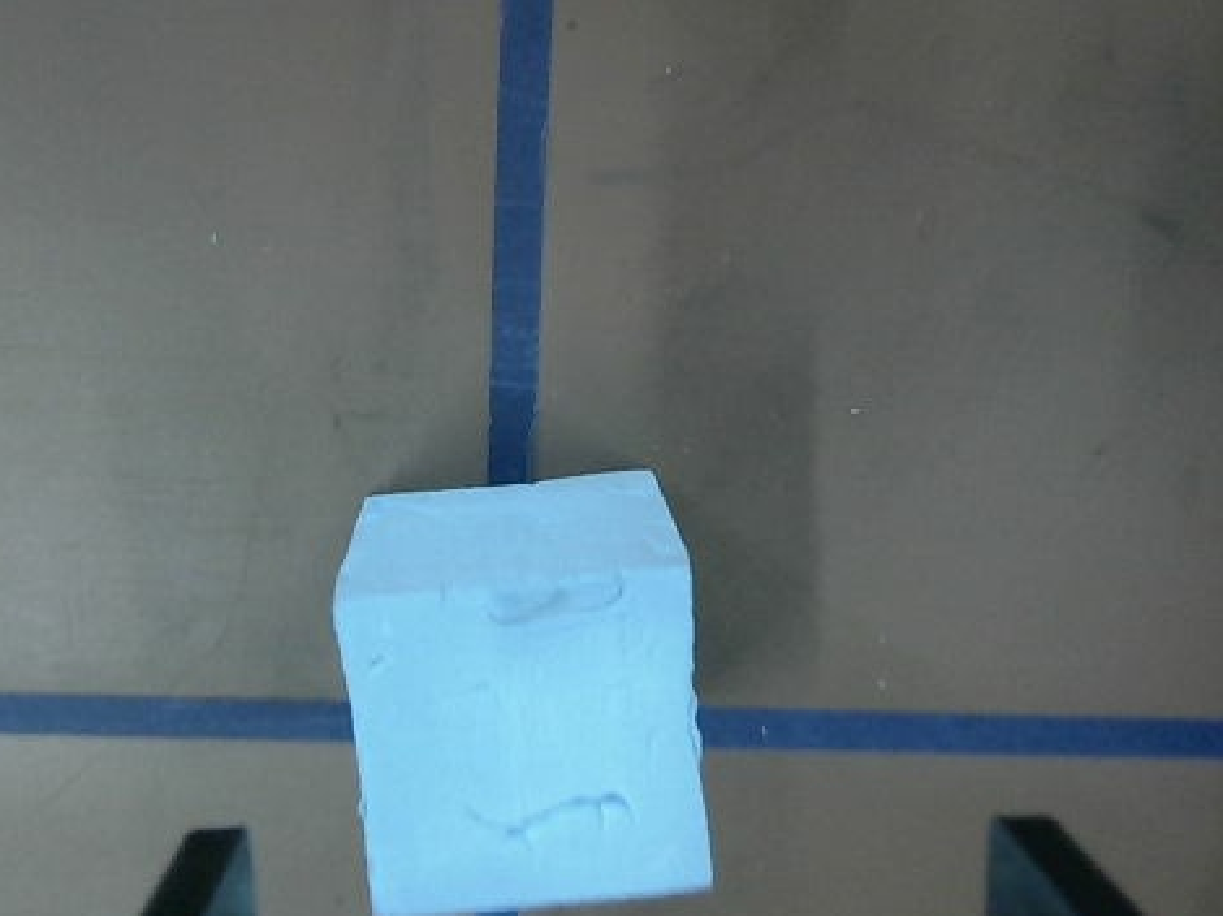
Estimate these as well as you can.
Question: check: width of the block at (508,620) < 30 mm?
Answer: No

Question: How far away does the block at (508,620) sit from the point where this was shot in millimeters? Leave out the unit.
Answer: 198

